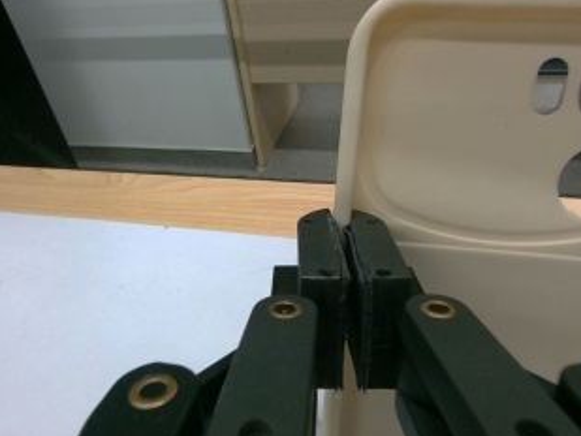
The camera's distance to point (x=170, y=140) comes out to 157 centimetres.
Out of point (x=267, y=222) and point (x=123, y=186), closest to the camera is point (x=267, y=222).
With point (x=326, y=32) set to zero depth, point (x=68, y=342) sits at -97 centimetres.
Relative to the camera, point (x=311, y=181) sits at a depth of 146 centimetres.
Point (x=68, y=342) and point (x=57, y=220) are 13 centimetres apart.
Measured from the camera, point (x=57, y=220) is 33 centimetres away.
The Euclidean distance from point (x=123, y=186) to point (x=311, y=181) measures 109 centimetres.
